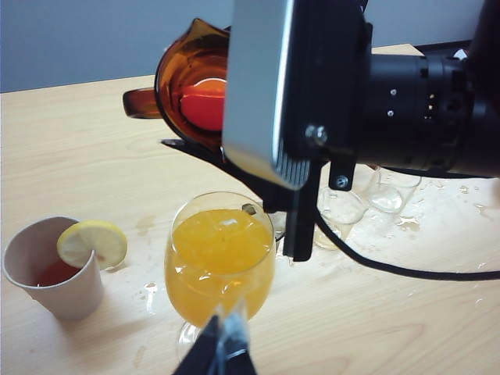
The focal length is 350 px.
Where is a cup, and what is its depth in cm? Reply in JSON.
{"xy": [70, 292], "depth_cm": 31.4}
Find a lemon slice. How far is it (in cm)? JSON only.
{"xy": [86, 236], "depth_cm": 31.5}
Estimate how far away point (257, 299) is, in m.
0.237
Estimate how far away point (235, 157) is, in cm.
11.7
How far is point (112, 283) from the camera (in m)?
0.397
